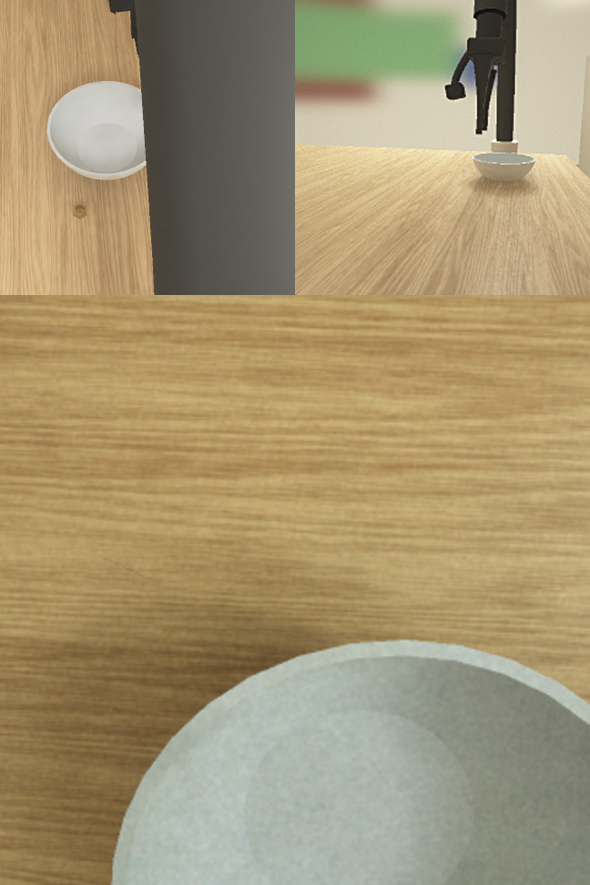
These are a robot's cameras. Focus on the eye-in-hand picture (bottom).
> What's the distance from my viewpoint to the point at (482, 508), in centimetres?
15.0cm
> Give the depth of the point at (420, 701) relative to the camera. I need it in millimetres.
146mm
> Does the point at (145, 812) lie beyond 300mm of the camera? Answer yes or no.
no
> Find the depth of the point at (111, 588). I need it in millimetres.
147mm
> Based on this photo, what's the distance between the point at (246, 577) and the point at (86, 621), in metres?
0.044m
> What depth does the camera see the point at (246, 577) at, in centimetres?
14.9cm
